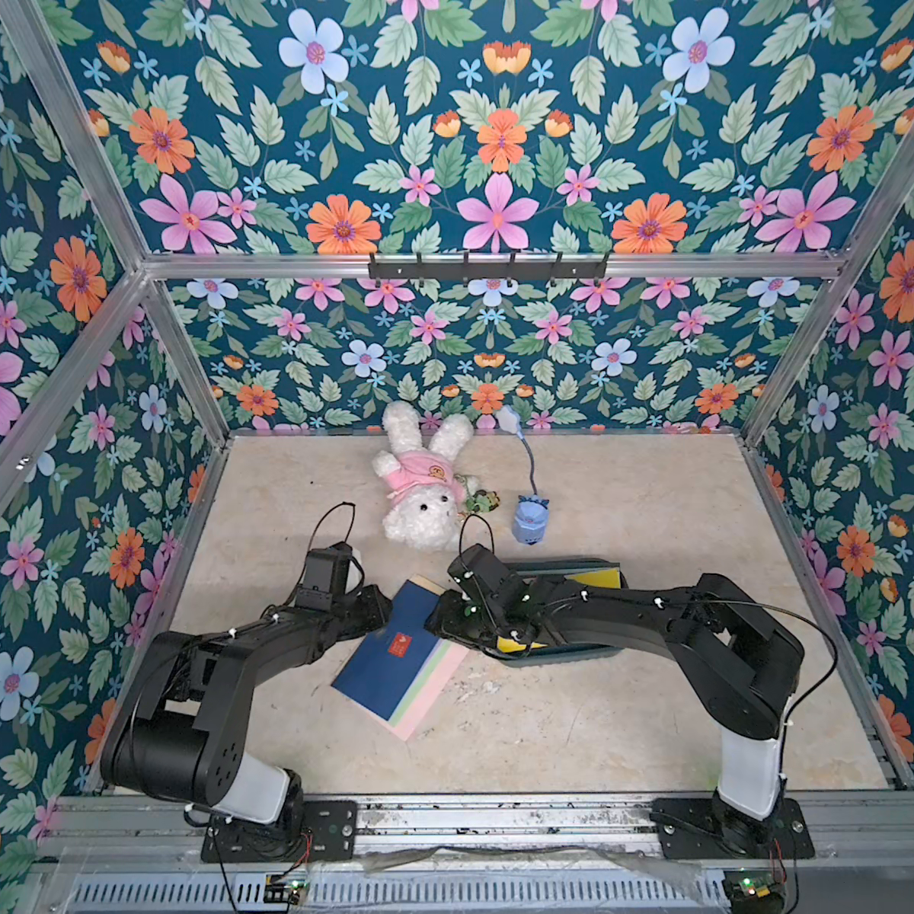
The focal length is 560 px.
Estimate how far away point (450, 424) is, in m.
1.13
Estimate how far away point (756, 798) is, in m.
0.61
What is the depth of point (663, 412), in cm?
123.1
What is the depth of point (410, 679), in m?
0.88
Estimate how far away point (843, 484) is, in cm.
98.6
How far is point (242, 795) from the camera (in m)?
0.56
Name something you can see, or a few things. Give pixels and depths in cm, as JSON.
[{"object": "blue cat desk lamp", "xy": [531, 516], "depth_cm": 98.6}, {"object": "small green flower toy", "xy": [486, 502], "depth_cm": 108.5}, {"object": "dark teal storage box", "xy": [558, 572], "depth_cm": 92.3}, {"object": "pink envelope", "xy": [454, 654], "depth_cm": 91.0}, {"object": "white plush bunny toy", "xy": [425, 493], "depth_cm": 99.0}, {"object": "aluminium base rail", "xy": [96, 855], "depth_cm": 74.3}]
